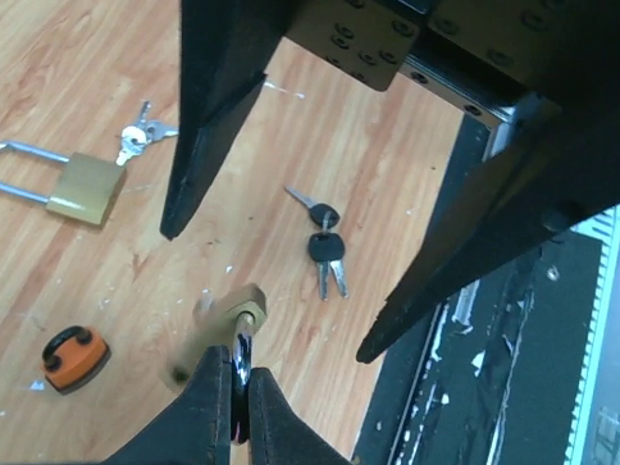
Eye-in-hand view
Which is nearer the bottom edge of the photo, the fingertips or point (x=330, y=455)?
Point (x=330, y=455) is closer to the bottom edge than the fingertips.
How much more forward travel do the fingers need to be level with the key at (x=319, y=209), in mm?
About 275 millimeters.
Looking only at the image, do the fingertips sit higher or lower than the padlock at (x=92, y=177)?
In the image, the fingertips appear lower than the padlock at (x=92, y=177).
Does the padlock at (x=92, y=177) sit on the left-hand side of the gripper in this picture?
yes
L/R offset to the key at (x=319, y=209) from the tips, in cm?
I'd say 5.5 centimeters right.
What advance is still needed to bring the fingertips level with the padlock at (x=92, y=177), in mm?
273 millimeters forward.
